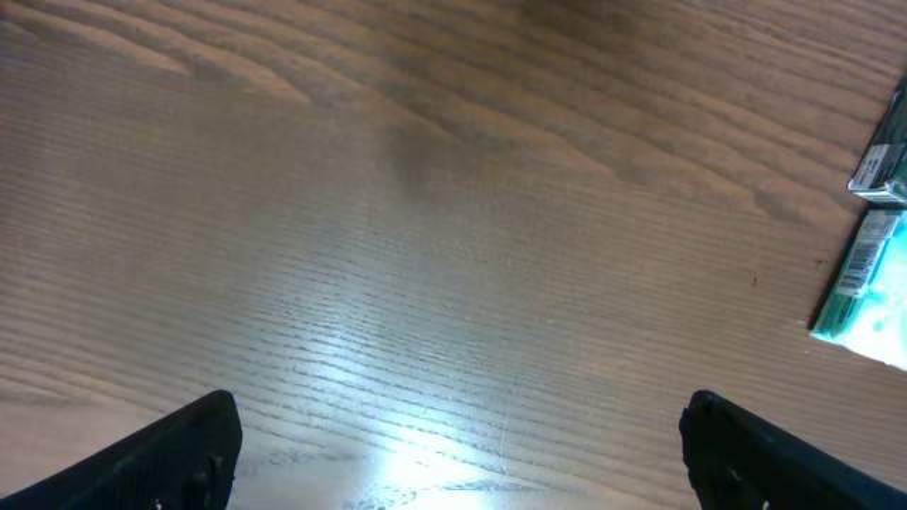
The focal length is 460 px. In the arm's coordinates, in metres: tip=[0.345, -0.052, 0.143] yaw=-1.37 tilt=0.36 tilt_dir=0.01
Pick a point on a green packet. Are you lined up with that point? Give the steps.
Green packet: pixel (860, 323)
Where the gripper would land: (435, 288)
Offset right in the picture ≈ 0.218 m
Offset up in the picture ≈ -0.013 m
Picture right, in the arm's axes = (cos(yaw), sin(yaw)) = (cos(-1.37), sin(-1.37)) = (0.199, -0.980)
Picture up, in the arm's axes = (-sin(yaw), cos(yaw)) = (0.980, 0.199)
Move = offset right · picture right + offset up · picture up = 0.218 · (0.199, -0.980) + (-0.013) · (0.980, 0.199) = (0.031, -0.216) m
New position = tip + move = (0.345, -0.052) + (0.031, -0.216) = (0.376, -0.268) m
Distance to move = √(0.031² + (-0.216)²) = 0.218 m
Lined up (within 0.02 m)? 0.218 ≥ 0.02, so no
